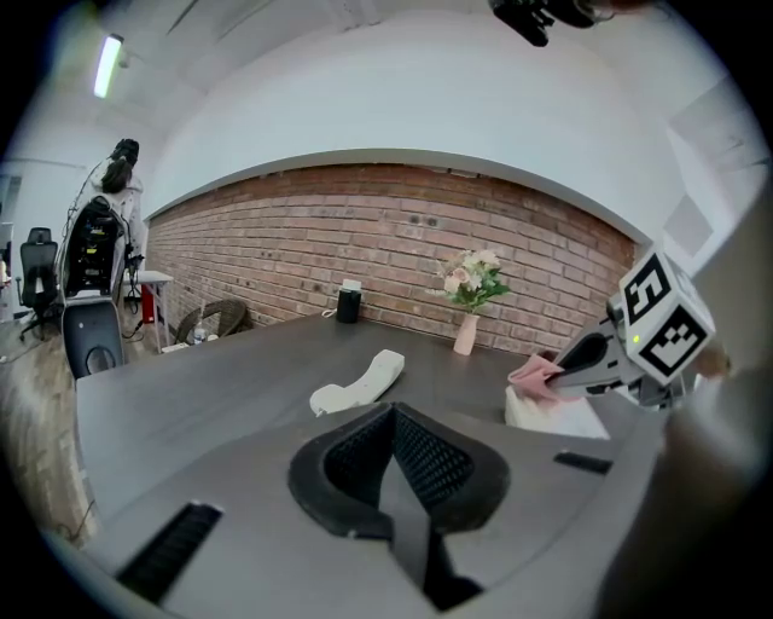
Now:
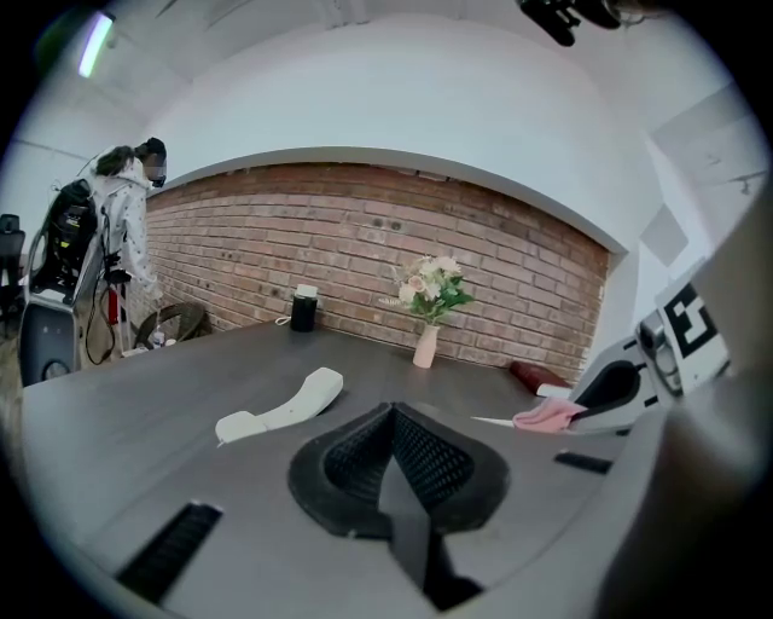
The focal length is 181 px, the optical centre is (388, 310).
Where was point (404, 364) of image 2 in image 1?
[446, 352]
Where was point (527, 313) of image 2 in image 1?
[558, 304]
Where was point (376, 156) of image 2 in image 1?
[410, 156]
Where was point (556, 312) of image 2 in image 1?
[585, 303]
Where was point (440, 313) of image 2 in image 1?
[480, 303]
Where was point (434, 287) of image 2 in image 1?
[476, 278]
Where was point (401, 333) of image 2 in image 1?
[440, 323]
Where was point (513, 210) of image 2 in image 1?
[542, 204]
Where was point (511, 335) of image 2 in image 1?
[543, 325]
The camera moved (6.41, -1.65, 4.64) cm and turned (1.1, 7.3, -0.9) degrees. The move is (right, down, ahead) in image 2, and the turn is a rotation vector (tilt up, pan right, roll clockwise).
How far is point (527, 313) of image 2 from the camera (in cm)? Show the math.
Match in image 1: (558, 304)
Lens distortion: too large to triangulate
Depth ≈ 63.4 cm
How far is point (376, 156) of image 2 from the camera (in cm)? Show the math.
Match in image 1: (410, 156)
Lens distortion: too large to triangulate
Depth ≈ 54.3 cm
